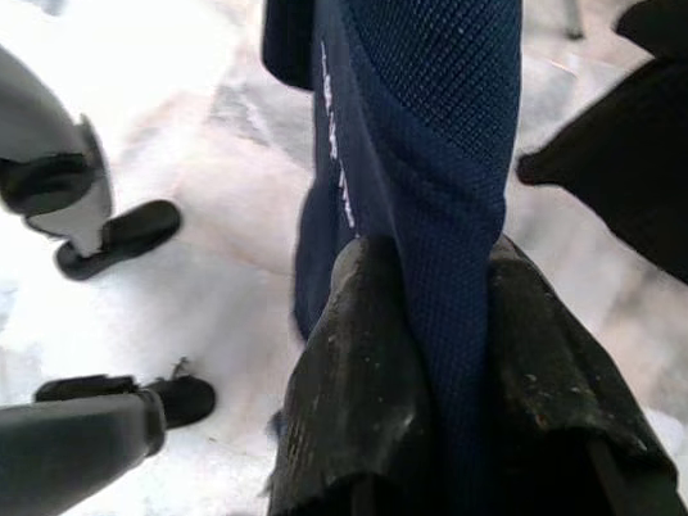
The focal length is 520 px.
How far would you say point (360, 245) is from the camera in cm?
7.6

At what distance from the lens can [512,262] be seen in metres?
0.068

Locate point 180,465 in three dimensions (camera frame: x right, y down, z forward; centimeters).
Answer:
(-23.1, 29.4, 73.8)

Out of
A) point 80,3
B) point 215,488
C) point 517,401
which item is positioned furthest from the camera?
point 80,3

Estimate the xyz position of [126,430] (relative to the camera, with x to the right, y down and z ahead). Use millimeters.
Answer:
(-163, 130, 394)

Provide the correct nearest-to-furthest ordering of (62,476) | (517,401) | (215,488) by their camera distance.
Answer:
1. (517,401)
2. (62,476)
3. (215,488)

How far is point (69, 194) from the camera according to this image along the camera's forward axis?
46.9cm

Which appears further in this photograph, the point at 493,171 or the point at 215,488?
the point at 215,488

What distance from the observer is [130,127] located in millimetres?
879

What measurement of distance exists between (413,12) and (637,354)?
3.129ft

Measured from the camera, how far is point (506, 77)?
0.066 m

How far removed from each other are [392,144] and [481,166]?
1.2 cm

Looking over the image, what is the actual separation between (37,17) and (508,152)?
1.095 meters

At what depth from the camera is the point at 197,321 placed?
2.593 feet

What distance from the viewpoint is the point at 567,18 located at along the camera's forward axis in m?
0.992

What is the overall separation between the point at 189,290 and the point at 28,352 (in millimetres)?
235

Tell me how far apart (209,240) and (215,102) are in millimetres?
251

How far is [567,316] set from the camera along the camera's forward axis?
0.200ft

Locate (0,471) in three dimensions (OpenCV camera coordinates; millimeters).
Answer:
(-179, 112, 277)

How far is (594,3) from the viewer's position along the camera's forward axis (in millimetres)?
1006

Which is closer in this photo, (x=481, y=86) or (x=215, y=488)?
(x=481, y=86)

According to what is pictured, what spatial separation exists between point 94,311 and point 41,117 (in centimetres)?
45.2

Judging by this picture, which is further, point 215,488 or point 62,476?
point 215,488
